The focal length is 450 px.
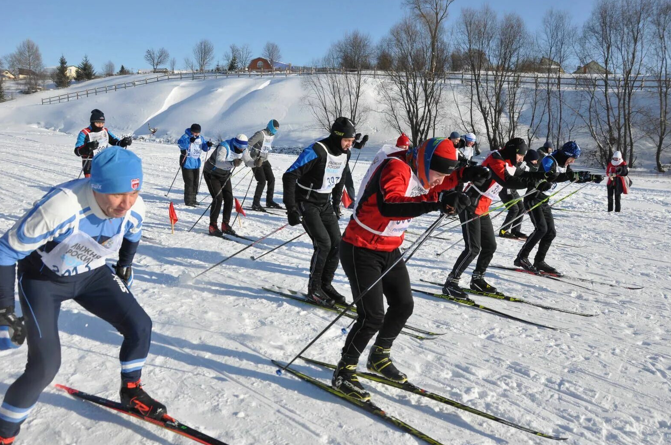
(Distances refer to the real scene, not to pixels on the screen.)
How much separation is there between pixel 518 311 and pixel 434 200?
2.68m

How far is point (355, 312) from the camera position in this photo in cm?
498

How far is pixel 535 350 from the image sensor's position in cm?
426

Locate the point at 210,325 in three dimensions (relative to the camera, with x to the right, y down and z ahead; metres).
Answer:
(-1.23, 1.01, 4.44)

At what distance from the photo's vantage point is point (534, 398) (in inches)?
136

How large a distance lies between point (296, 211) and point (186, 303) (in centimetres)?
158

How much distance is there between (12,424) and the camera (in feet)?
7.93

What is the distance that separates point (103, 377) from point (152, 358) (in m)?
0.40

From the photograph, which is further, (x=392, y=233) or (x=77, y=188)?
(x=392, y=233)

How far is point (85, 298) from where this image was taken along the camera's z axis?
263 cm

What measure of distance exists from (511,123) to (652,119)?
807cm

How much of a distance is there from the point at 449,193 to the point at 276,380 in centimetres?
197

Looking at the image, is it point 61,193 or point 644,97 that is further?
point 644,97

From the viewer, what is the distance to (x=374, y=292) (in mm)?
3284

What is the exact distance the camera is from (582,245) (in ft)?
28.0

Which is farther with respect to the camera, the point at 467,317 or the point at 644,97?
the point at 644,97

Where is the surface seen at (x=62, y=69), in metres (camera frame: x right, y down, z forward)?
(-38.57, -21.58, 63.41)

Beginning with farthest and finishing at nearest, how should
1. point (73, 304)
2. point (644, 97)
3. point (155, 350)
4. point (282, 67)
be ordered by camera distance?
point (282, 67) → point (644, 97) → point (73, 304) → point (155, 350)

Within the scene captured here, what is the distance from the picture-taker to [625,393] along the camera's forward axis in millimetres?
3590

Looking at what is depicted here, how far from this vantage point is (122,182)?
2363mm

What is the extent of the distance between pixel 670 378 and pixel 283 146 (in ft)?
101

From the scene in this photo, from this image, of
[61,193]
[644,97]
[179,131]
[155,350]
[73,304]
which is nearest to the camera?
[61,193]

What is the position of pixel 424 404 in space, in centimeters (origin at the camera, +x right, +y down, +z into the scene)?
(65, 133, 328)
